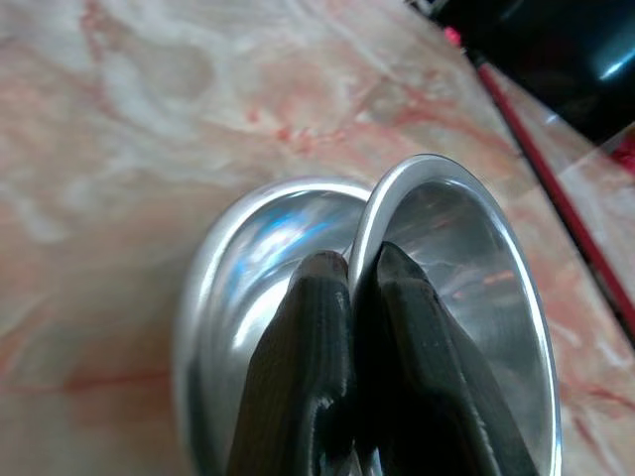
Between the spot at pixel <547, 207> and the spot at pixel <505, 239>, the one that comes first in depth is the spot at pixel <505, 239>.
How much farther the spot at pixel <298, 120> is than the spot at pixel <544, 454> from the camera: 14.6cm.
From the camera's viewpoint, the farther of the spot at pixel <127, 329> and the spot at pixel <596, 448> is the spot at pixel <596, 448>.
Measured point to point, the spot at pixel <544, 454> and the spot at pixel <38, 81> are 26.3cm apart.
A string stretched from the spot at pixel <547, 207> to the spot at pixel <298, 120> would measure 38.2cm.
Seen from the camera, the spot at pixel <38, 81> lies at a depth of 18.5cm.
